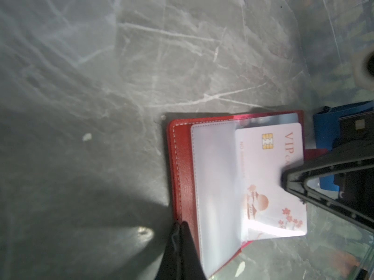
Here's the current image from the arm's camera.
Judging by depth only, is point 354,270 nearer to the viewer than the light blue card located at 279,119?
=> No.
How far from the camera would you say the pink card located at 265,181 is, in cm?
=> Approx. 12.3 cm.
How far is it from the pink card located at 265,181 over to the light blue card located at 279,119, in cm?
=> Approx. 5.0 cm.
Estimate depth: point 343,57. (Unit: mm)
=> Approx. 270 mm.
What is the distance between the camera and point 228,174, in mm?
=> Approx. 112 mm.
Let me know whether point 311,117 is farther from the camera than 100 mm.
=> Yes.
